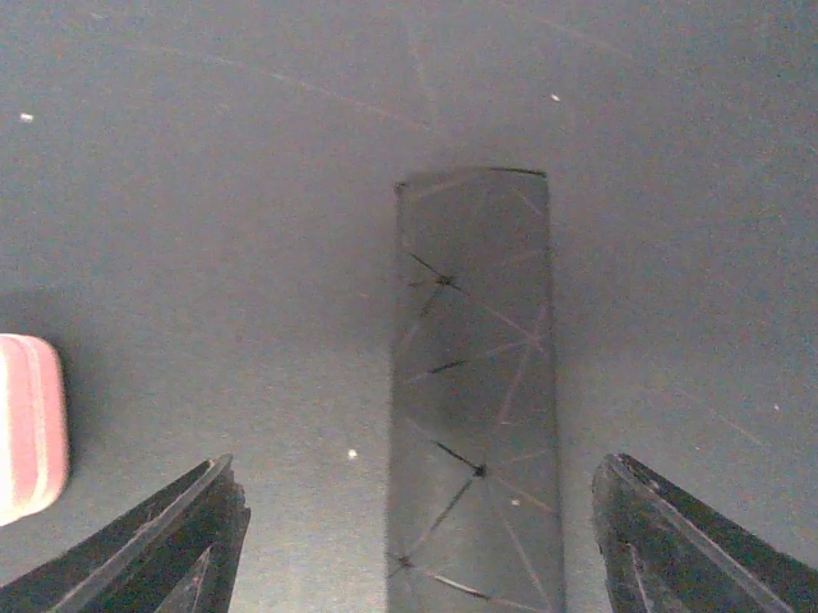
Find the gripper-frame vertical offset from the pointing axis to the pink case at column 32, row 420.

0.043 metres down

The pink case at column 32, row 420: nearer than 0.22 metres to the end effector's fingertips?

Yes

